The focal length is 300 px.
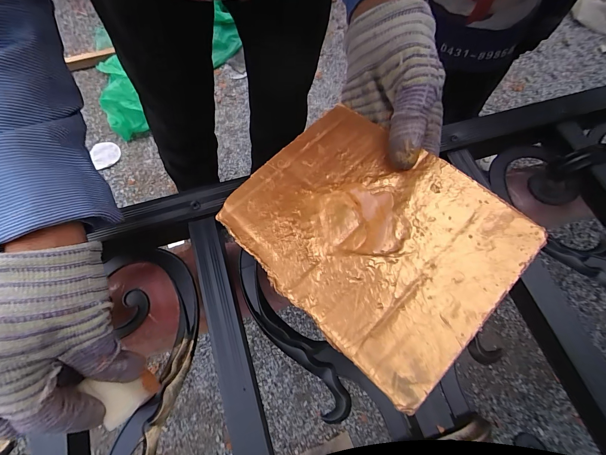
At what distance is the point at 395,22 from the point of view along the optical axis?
0.201 m

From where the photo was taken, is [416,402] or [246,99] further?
[246,99]

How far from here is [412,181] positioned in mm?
202

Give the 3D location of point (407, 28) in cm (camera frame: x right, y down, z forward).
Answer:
(6.9, -13.1, 19.5)

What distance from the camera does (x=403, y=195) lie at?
20.0cm

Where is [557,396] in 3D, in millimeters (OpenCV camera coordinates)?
(679, 450, 790)

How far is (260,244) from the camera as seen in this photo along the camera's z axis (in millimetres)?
192

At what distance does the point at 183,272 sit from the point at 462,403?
257 millimetres

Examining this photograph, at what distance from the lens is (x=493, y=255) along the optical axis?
0.184m

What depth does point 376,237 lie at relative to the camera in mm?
192

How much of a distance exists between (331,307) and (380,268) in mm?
39

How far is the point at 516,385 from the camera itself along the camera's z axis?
2.701 ft

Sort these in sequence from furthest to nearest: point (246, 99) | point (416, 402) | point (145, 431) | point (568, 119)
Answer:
point (246, 99) → point (568, 119) → point (145, 431) → point (416, 402)

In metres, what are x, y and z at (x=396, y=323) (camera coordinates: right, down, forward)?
(0.055, 0.056, 0.173)

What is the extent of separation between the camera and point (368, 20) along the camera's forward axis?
0.683 feet

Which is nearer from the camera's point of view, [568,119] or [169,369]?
[169,369]

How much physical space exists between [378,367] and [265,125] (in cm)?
51.2

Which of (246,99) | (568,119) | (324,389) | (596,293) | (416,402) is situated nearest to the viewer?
(416,402)

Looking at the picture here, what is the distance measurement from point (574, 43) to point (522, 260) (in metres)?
1.752

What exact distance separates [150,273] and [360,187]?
21.8 centimetres

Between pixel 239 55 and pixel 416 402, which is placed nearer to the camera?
pixel 416 402

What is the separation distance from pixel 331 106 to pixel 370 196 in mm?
1039

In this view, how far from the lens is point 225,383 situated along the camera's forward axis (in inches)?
9.21
